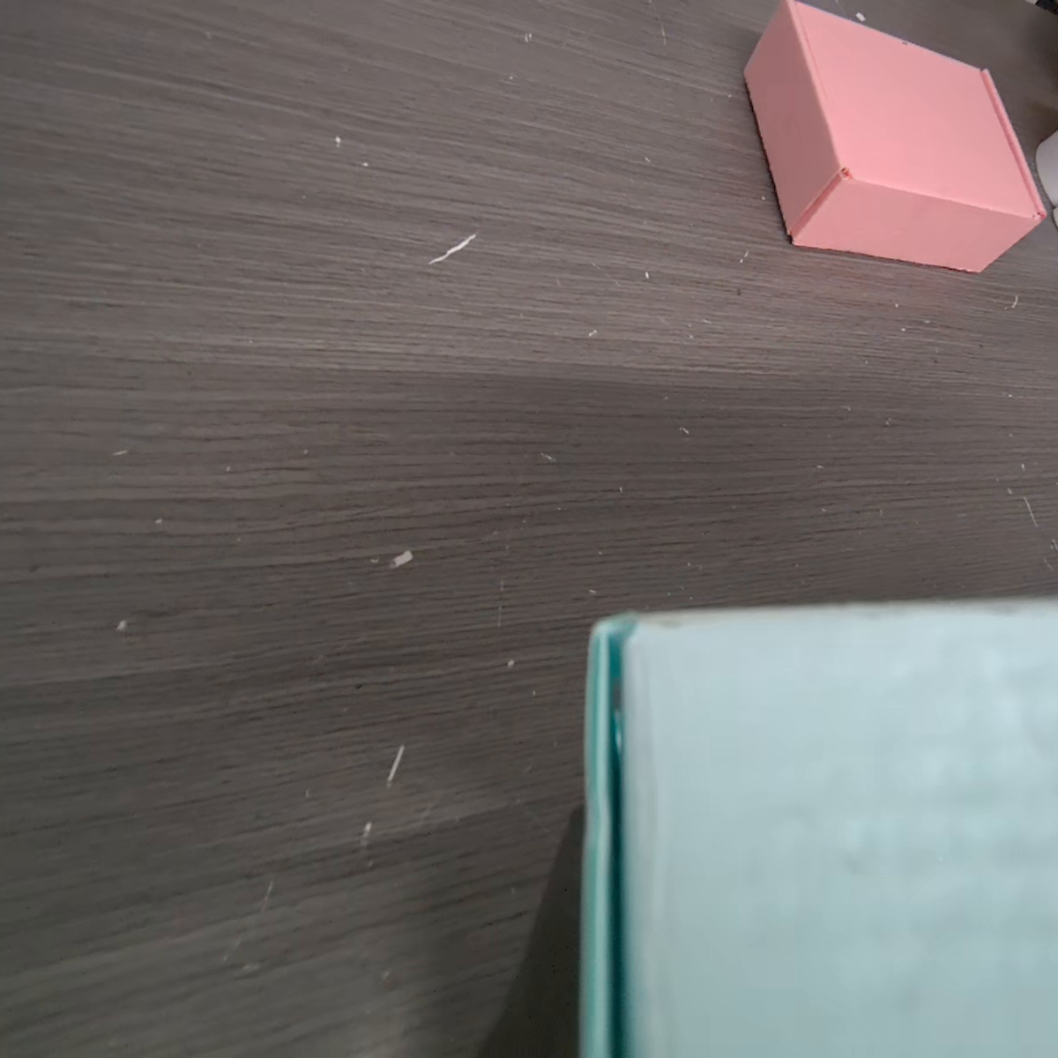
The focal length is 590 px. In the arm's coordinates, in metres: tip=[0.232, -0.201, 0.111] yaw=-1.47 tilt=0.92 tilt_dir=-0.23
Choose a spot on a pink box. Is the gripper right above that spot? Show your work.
Pink box: pixel (889, 137)
Going straight down, the gripper lands at: (491, 806)
Error right in the image ~ 0.167 m
Error up in the image ~ 0.280 m
Image right, in the arm's axes = (cos(yaw), sin(yaw)) = (cos(-1.47), sin(-1.47)) = (0.101, -0.995)
Image up, in the arm's axes = (-sin(yaw), cos(yaw)) = (0.995, 0.101)
Move = error right * image right + error up * image up = 0.167 * (0.101, -0.995) + 0.280 * (0.995, 0.101) = (0.295, -0.138) m
Goal = tip + move = (0.232, -0.201) + (0.295, -0.138) = (0.527, -0.339) m
Distance to move = sqrt(0.295**2 + (-0.138)**2) = 0.326 m
Lined up (within 0.02 m)? 0.326 >= 0.02, so no
